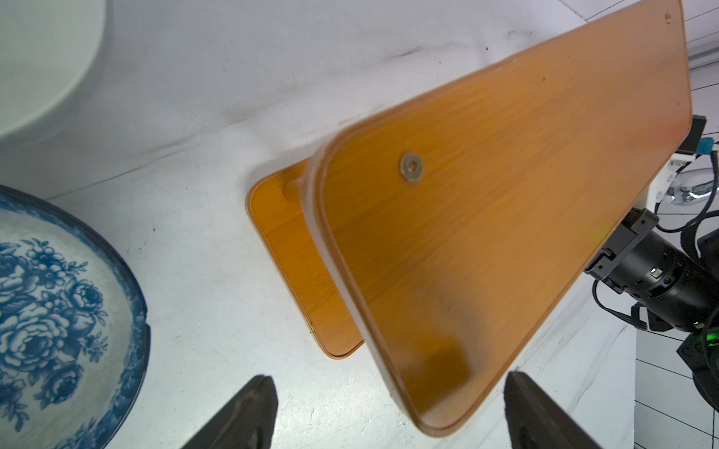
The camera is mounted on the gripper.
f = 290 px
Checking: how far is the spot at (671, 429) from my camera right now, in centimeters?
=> 50.5 centimetres.
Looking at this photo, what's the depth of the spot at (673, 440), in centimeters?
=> 50.2 centimetres.
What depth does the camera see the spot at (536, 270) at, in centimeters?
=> 11.1 centimetres.
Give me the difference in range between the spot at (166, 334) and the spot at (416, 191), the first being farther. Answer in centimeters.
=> 9.6 centimetres.
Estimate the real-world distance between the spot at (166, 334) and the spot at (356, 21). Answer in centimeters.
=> 24.3 centimetres.
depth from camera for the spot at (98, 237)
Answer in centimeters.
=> 12.0 centimetres.
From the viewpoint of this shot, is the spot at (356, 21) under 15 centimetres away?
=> No.
